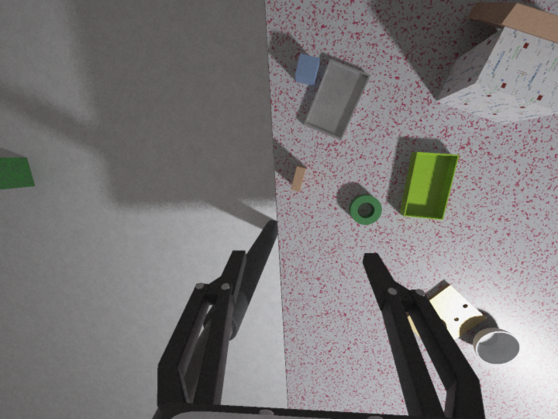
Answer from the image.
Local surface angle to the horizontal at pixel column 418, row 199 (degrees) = 0 degrees
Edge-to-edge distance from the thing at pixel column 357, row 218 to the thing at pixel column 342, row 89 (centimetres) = 11.5 centimeters
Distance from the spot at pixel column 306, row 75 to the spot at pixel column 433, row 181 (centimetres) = 31.1 centimeters
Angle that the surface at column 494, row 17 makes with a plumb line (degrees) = 1 degree
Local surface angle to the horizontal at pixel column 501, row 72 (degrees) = 0 degrees
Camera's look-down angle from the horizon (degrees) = 76 degrees
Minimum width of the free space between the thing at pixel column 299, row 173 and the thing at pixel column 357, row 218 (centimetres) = 10.6 centimeters
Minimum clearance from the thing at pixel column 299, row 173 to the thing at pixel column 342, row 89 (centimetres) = 7.2 centimeters
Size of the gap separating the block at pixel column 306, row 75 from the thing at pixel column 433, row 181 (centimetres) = 22.6 centimeters
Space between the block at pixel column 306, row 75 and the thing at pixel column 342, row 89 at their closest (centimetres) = 1.1 centimeters
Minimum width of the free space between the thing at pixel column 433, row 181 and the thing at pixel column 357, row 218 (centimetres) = 4.1 centimeters
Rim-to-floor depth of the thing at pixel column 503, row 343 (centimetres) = 2.8 centimeters
